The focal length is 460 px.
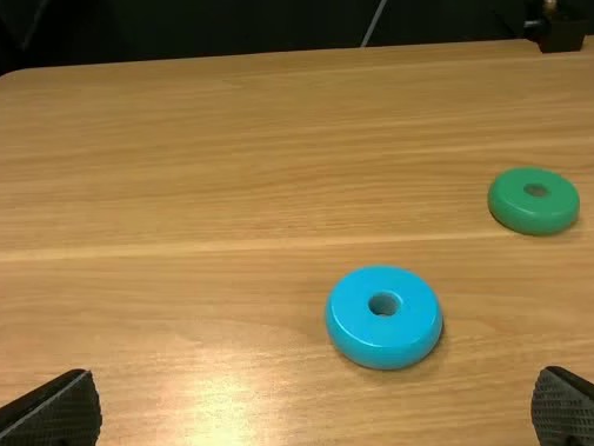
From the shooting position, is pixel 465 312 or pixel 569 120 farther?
pixel 569 120

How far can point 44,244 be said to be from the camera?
0.335 meters

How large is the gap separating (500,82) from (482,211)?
0.219 meters

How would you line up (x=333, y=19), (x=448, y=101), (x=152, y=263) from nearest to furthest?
(x=152, y=263)
(x=448, y=101)
(x=333, y=19)

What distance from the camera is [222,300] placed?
0.920 ft

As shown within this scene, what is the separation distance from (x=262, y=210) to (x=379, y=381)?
0.161m

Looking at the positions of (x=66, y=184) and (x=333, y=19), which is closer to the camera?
(x=66, y=184)

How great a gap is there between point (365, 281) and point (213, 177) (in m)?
0.181

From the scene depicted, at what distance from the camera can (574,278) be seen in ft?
0.886

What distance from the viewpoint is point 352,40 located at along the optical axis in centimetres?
67.2

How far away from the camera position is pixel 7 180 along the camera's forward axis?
0.405 metres

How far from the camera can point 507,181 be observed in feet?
1.038

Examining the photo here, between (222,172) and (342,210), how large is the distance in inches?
4.41

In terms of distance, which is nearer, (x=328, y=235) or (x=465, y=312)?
(x=465, y=312)

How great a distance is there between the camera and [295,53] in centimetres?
57.6

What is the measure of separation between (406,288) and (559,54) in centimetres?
42.9

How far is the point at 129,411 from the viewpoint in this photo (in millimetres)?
229

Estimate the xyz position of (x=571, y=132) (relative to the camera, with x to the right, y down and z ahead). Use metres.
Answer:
(0.239, -0.079, 0.393)

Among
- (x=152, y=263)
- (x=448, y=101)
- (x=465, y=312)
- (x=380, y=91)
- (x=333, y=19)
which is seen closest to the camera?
(x=465, y=312)

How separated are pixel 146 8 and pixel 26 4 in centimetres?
16.7

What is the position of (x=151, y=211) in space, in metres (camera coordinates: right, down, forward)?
(-0.111, -0.009, 0.355)

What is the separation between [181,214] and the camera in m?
0.348

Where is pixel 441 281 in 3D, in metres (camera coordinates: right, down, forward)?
(0.088, 0.036, 0.277)
